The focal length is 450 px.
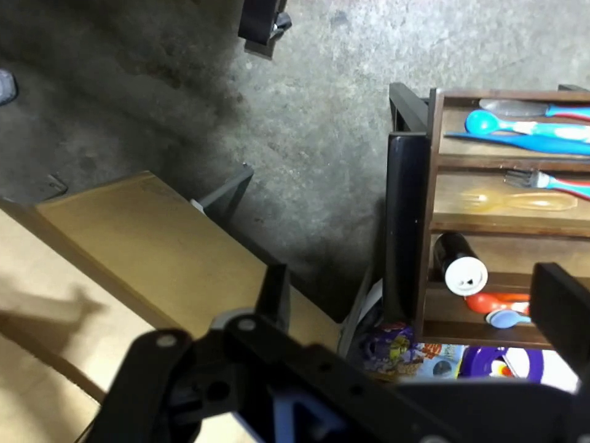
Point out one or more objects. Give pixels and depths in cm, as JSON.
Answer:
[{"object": "wooden cutlery tray", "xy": [540, 228], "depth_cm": 48.6}, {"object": "black container", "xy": [454, 255], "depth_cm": 45.9}, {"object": "dark stool", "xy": [407, 228], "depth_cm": 54.2}]

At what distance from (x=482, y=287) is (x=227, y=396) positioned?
460mm

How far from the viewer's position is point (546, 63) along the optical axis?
1077 mm

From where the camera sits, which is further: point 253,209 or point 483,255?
point 253,209

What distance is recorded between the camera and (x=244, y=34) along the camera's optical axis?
108.2cm

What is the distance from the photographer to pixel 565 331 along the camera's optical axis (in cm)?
13.1

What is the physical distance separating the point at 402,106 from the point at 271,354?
2.823 ft

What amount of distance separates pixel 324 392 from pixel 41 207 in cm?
57.0

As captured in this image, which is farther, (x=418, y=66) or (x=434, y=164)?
(x=418, y=66)

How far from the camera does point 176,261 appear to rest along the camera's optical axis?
0.65 metres

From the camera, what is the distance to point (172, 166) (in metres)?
1.33

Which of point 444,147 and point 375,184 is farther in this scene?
point 375,184

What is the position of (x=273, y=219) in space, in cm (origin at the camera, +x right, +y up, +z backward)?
(-6.0, 0.4, -132.3)

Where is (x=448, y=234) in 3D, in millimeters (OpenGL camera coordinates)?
(175, -14, -503)

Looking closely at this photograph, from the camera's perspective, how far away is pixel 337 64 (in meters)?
1.17

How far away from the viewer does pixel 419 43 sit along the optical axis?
1.12m

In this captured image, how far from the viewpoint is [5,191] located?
143.7cm

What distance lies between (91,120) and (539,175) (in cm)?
122.7
